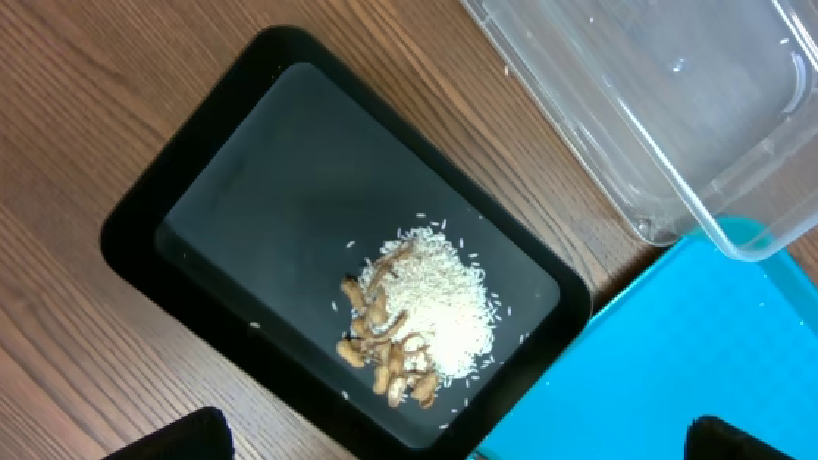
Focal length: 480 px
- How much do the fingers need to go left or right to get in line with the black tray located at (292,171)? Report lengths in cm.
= left by 11.4
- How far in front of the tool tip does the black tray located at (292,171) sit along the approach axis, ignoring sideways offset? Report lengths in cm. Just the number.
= 24.8
